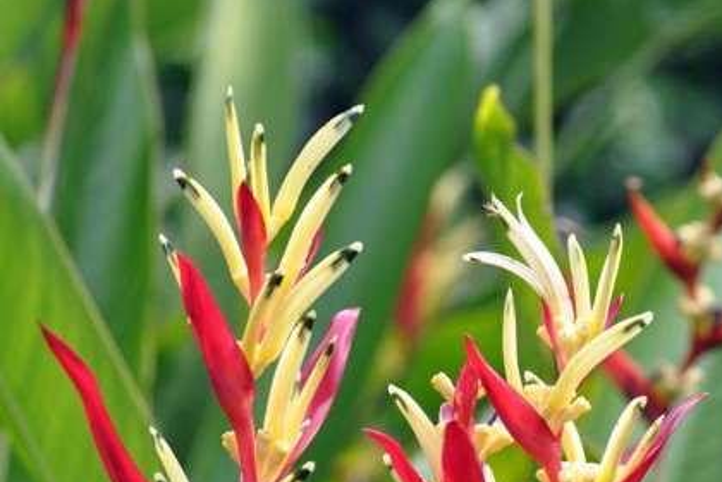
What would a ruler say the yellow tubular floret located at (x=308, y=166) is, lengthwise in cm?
4.1 centimetres

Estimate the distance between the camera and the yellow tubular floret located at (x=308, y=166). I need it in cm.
65.4 centimetres

